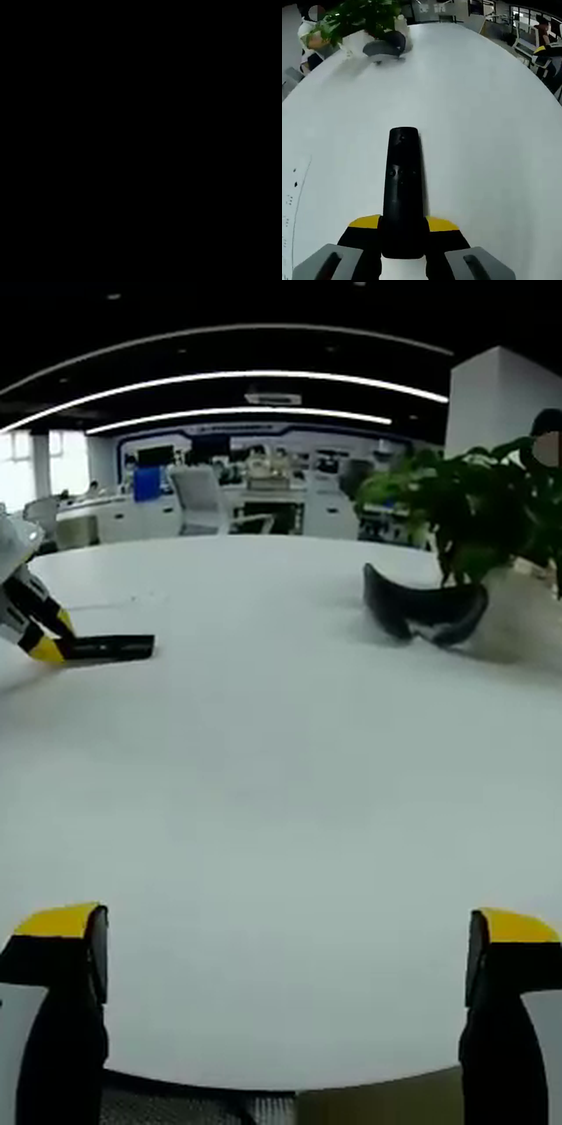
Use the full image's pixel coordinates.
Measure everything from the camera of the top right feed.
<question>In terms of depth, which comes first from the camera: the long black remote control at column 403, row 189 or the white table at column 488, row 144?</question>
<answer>The long black remote control</answer>
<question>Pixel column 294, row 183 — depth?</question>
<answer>15.5 centimetres</answer>
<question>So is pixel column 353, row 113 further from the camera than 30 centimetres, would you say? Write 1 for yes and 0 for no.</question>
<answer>0</answer>
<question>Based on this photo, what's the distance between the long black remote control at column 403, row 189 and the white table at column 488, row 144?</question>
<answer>12.6 centimetres</answer>
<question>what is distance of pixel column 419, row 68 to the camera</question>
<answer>31.0 centimetres</answer>
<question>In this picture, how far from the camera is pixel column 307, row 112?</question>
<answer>28.1 centimetres</answer>
